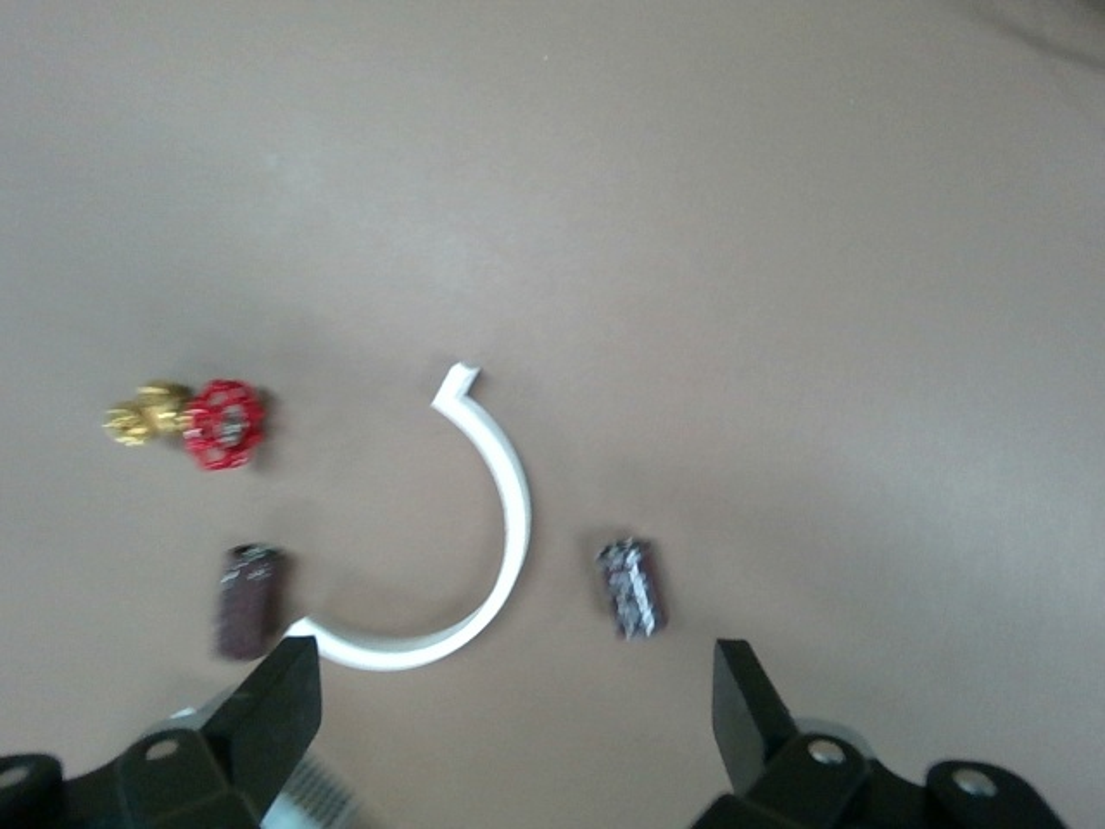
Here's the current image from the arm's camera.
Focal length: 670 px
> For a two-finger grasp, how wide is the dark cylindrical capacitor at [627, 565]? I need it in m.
0.028 meters.
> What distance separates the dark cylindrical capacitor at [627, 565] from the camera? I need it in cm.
36.3 centimeters.
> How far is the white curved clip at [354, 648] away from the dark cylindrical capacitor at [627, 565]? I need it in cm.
16.1 centimeters.
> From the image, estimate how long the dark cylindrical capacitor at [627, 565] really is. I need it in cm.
5.5 centimeters.
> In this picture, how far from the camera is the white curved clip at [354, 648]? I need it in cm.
37.6 centimeters.
